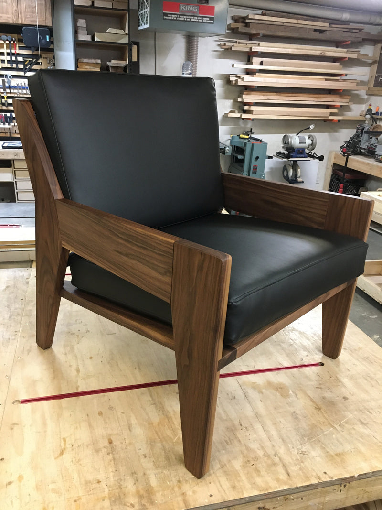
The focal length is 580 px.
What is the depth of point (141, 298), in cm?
141.4
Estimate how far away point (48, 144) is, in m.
1.515
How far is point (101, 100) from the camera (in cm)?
155.9
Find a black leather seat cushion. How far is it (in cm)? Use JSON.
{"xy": [255, 268], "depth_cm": 134.2}
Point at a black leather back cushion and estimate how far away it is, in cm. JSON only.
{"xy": [132, 143], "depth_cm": 161.3}
